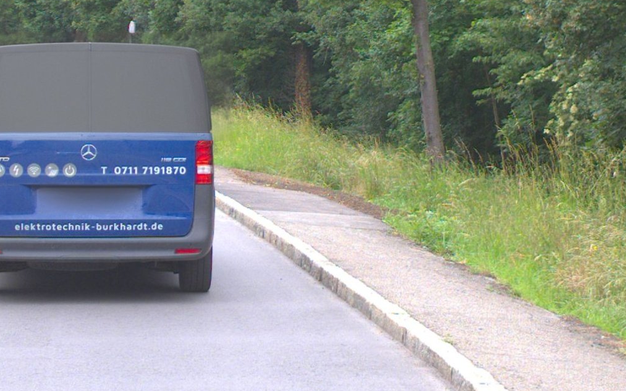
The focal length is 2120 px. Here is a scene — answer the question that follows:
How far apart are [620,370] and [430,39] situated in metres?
36.1

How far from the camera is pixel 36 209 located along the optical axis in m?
14.4

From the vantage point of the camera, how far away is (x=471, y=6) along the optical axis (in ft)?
153

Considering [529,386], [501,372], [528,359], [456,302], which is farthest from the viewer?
[456,302]

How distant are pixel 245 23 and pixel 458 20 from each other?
22214mm

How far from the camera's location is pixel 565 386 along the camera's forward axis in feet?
32.3

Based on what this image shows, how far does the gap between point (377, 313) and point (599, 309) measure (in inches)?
66.3

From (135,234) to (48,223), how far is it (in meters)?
0.61

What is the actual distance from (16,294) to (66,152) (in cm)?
102

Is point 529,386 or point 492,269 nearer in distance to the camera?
point 529,386

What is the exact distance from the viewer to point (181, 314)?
43.2 feet

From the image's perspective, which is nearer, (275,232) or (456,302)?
(456,302)

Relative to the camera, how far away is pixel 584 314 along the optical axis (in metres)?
14.2

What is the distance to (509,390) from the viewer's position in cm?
941

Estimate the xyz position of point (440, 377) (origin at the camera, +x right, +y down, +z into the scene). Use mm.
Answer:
(630, 890, 10490)

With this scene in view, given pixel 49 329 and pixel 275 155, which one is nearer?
pixel 49 329

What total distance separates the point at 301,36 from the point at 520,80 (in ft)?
86.2

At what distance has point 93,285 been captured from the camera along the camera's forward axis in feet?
49.5

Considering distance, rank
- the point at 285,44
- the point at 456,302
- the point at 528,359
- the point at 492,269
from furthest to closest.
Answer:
the point at 285,44 → the point at 492,269 → the point at 456,302 → the point at 528,359

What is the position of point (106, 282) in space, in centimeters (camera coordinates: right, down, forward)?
(-149, 62, 1523)

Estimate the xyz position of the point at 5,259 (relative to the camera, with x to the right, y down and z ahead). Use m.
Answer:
(-2.24, 0.47, 15.43)

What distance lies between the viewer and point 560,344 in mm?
11744

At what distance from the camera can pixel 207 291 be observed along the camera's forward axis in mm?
14825
